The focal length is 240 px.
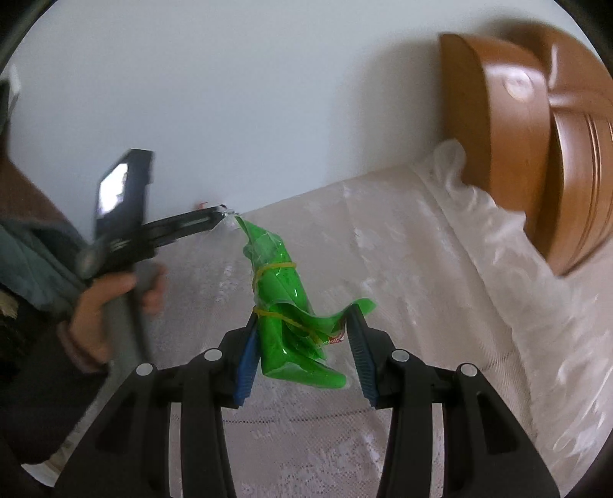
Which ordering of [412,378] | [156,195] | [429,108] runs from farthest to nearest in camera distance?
[156,195], [429,108], [412,378]

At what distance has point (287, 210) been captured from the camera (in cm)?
38.3

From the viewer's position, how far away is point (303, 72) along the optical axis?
0.237 m

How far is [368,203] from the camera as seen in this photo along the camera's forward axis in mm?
332

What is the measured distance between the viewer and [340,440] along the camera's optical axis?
0.487 feet

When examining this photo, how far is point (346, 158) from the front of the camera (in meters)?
0.324

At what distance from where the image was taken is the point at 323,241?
1.029 feet

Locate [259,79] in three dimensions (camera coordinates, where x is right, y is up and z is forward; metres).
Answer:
(-0.059, 0.222, 0.240)

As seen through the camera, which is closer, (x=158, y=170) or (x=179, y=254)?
(x=158, y=170)

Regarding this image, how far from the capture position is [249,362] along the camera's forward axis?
0.095m

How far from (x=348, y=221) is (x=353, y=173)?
8.0cm

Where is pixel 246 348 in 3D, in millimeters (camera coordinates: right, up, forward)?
(-26, -41, 95)

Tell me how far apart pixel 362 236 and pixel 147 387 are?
10.84 inches

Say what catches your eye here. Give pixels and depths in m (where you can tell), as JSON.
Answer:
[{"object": "polished brown wooden headboard", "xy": [528, 153]}, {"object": "glossy green plastic wrapper", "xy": [285, 306], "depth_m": 0.122}]

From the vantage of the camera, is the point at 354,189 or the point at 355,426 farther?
the point at 354,189

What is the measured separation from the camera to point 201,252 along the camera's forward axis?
0.387m

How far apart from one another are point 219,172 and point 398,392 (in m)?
0.352

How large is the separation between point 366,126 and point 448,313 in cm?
25.8
